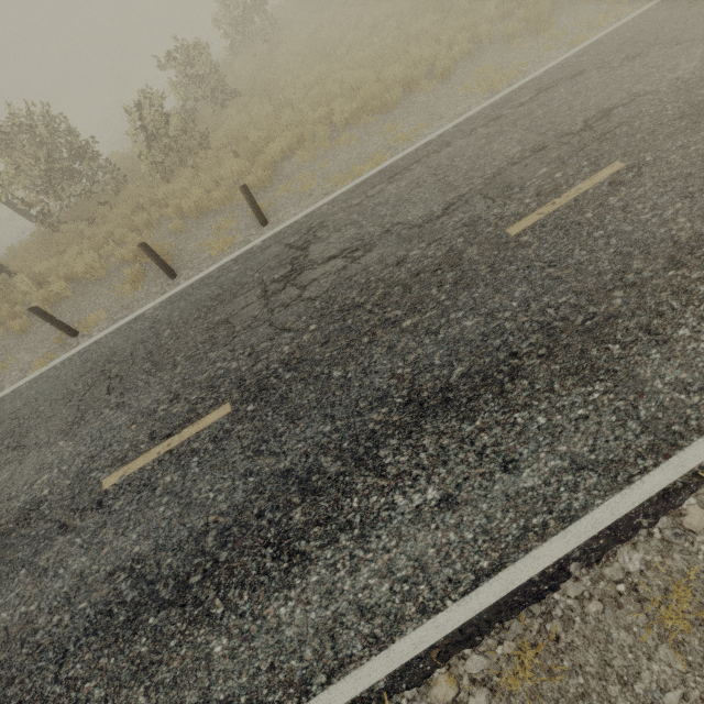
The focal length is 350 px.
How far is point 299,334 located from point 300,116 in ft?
25.6

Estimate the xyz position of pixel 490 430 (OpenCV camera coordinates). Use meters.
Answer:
(1.65, 0.94, 4.21)

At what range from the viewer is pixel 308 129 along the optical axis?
10.0 metres

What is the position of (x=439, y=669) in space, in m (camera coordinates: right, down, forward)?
(0.84, 3.07, 3.40)

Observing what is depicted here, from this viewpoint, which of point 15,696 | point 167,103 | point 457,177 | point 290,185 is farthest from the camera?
point 167,103

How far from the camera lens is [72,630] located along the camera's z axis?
4.35m

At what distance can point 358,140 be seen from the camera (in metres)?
9.04

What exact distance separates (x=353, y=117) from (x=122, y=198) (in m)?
7.66

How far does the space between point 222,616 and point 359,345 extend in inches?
146

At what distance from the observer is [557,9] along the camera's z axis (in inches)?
381

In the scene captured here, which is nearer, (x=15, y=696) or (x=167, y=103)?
(x=15, y=696)

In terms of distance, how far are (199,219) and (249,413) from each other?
6.41 m

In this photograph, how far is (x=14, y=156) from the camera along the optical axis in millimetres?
9477

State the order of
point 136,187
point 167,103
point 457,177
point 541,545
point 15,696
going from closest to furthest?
point 541,545, point 15,696, point 457,177, point 136,187, point 167,103

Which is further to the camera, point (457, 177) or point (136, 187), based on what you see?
point (136, 187)

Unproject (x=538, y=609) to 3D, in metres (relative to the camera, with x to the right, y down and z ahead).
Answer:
(1.81, 2.51, 3.42)

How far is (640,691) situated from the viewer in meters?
3.00

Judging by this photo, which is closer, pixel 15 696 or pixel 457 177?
pixel 15 696

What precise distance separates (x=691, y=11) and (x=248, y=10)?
14.6m

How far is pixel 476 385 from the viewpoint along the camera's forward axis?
14.8ft

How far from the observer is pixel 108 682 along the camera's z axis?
3967mm

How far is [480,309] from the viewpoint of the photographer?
5.07 metres

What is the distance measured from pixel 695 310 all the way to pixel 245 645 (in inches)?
255
